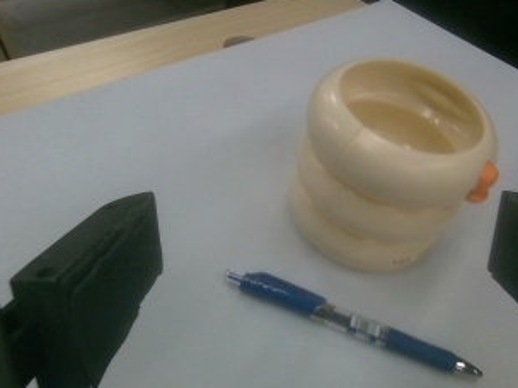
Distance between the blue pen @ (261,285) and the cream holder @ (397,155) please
4.1 in
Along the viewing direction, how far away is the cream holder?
6.6 in
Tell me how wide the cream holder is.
3.9 in
